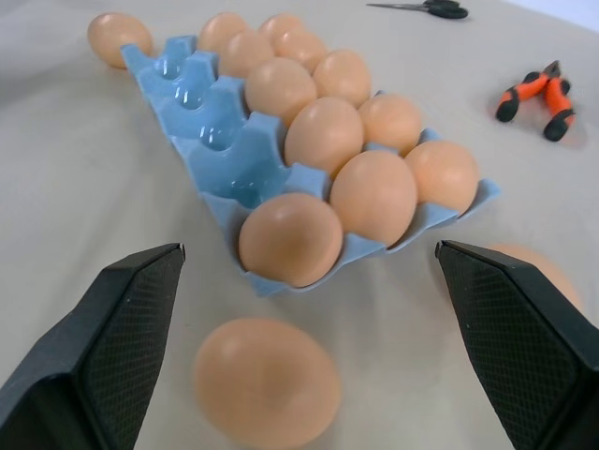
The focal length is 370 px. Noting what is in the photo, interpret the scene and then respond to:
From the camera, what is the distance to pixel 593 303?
0.182m

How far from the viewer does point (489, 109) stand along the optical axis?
31.9cm

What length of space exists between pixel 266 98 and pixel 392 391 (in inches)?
6.51

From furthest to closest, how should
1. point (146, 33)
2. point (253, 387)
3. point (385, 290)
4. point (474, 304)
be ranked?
point (146, 33) → point (385, 290) → point (253, 387) → point (474, 304)

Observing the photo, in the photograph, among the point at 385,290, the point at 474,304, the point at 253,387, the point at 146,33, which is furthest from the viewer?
the point at 146,33

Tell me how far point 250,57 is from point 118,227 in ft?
0.452

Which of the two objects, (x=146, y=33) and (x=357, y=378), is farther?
(x=146, y=33)

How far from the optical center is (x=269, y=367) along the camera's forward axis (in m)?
0.129

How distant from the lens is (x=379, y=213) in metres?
0.163

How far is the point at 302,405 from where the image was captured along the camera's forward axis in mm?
126

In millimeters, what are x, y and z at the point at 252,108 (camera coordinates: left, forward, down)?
(26, 225, -71)

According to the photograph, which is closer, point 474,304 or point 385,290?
point 474,304

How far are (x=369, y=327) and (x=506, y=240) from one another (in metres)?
0.105

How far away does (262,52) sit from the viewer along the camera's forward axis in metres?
0.247

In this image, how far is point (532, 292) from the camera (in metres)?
0.068

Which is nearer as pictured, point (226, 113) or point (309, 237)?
point (309, 237)

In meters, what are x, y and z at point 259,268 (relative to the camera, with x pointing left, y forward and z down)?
(0.014, 0.153, 0.018)

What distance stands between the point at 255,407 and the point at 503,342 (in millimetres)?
81

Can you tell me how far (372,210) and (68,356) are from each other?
0.130 meters

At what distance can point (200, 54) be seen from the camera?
254 mm

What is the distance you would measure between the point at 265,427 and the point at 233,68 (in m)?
0.213

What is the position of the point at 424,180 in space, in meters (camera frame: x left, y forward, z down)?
(-0.066, 0.186, -0.022)

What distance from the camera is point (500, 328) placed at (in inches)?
2.89
